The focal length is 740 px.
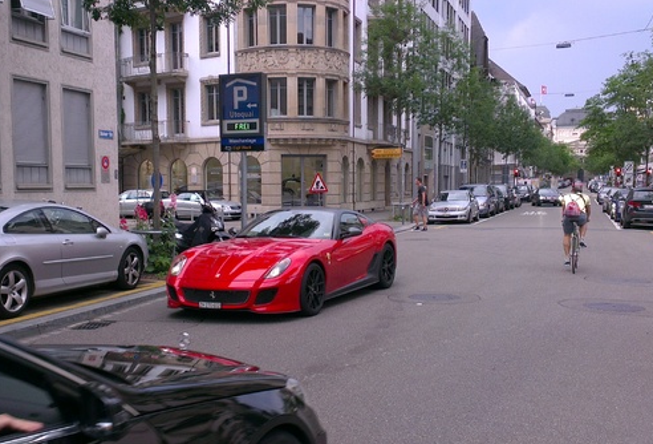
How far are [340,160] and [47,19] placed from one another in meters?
22.6

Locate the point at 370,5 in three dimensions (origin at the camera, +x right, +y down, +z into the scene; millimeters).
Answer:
(2507, -12217, 42146)

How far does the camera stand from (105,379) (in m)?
2.56

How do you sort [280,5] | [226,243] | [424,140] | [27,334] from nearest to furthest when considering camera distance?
1. [27,334]
2. [226,243]
3. [280,5]
4. [424,140]

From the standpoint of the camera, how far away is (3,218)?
8958 mm

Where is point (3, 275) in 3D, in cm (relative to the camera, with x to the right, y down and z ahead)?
(-387, 64, 866)

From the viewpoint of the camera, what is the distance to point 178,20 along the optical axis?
39714 mm

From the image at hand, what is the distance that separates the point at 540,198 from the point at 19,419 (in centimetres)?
5737

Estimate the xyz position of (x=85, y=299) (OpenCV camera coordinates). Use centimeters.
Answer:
(-348, 112, 1050)

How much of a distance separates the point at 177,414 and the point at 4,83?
50.6ft

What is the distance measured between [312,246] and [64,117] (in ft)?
36.2

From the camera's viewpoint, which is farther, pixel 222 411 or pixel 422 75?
pixel 422 75

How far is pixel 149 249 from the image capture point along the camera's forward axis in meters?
13.2

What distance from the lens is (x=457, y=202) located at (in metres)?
32.8

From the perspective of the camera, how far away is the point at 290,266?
890cm

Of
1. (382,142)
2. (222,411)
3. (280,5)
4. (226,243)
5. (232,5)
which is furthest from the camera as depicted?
(382,142)

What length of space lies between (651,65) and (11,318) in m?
32.6

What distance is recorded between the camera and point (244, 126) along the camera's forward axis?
1477 cm

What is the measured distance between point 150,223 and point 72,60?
6343 millimetres

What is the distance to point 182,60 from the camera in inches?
1562

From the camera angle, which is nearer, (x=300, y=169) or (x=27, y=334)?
(x=27, y=334)

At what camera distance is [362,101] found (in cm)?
4176
